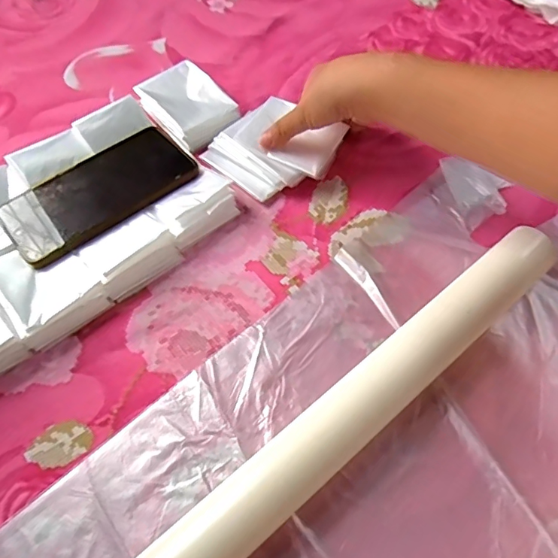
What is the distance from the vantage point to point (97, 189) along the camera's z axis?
41.0cm

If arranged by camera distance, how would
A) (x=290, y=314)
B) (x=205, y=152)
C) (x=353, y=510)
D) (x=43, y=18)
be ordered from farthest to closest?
1. (x=43, y=18)
2. (x=205, y=152)
3. (x=290, y=314)
4. (x=353, y=510)

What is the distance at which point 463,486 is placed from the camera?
0.981ft

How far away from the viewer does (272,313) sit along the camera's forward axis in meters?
0.363

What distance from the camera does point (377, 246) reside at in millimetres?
393

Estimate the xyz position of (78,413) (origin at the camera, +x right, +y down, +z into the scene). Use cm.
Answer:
(-13.9, 9.3, 32.8)

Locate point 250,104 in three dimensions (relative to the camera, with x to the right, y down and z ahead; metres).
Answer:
(-0.029, -0.177, 0.480)

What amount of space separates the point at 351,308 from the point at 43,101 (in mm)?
391

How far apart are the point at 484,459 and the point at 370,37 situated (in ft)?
1.477

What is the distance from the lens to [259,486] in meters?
0.271

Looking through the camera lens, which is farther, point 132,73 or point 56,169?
point 132,73

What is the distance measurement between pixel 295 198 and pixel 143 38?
0.951ft

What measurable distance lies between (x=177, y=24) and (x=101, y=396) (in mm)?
435

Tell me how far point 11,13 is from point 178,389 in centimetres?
52.2

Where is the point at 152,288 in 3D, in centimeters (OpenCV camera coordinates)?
(-10.1, 0.8, 37.7)

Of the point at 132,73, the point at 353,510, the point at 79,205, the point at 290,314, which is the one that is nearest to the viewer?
the point at 353,510

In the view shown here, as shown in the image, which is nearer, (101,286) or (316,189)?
(101,286)

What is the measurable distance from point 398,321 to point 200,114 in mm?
266

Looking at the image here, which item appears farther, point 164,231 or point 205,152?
point 205,152

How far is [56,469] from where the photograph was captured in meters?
0.309

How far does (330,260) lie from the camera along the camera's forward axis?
387 mm

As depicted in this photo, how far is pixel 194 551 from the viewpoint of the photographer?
0.819 feet

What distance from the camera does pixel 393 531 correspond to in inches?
11.29
